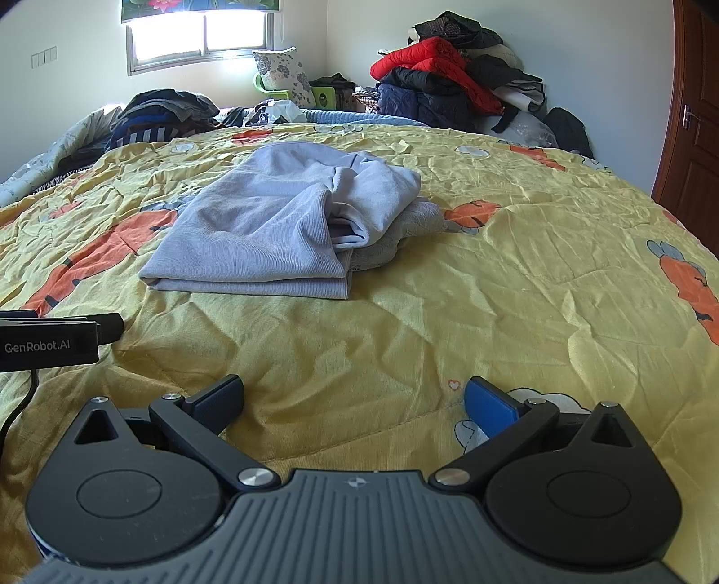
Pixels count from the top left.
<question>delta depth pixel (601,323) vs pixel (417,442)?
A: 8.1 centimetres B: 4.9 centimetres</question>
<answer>B</answer>
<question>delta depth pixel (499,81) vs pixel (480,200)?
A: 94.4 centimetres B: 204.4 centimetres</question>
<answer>A</answer>
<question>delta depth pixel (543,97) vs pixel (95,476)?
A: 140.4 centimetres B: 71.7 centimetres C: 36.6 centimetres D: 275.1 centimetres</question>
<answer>A</answer>
